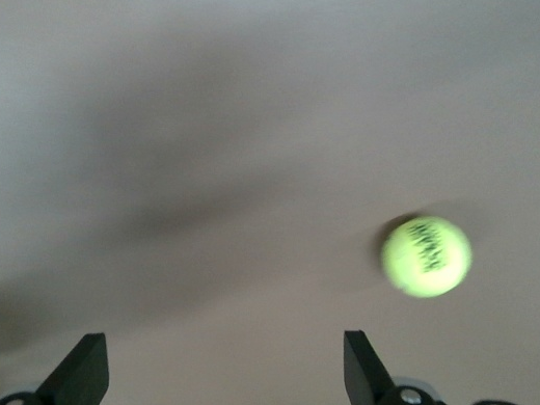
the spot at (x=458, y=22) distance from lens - 313 millimetres
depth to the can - not in view
